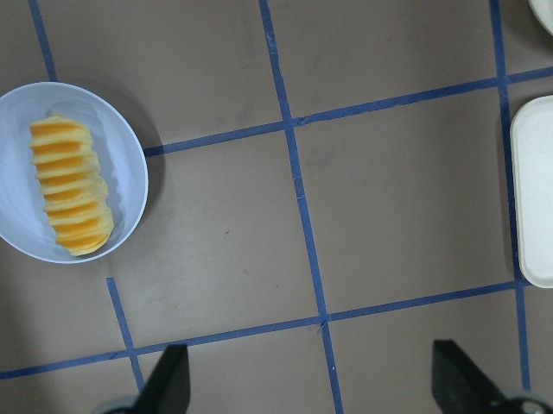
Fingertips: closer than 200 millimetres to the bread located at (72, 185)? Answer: No.
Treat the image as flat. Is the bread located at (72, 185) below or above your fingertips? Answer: Above.
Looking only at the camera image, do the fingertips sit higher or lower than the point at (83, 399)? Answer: Higher.
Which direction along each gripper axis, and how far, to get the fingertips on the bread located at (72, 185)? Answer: Left 231 millimetres, up 51 millimetres, forward 272 millimetres.
